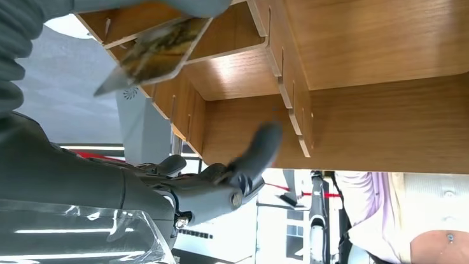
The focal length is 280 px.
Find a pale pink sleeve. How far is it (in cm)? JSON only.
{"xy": [355, 181], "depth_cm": 74.4}
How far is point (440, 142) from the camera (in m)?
0.16
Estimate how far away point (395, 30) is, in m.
0.15
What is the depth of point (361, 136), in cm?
18.4
